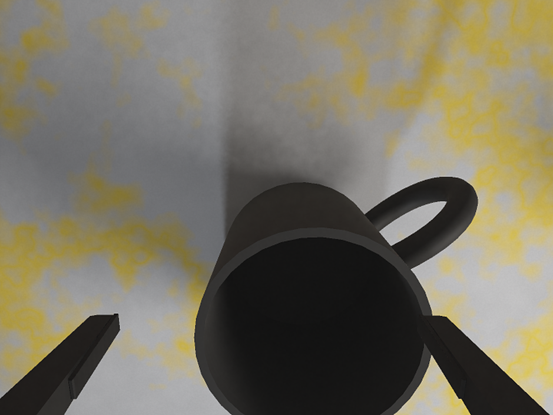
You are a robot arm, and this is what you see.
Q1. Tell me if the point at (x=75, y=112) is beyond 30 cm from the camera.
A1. Nope.

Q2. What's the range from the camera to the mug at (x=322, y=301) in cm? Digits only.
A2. 20.8

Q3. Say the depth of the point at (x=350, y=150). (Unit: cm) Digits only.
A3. 19.5

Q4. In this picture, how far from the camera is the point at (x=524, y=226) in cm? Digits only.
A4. 20.3

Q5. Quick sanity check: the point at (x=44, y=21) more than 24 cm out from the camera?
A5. Nope.

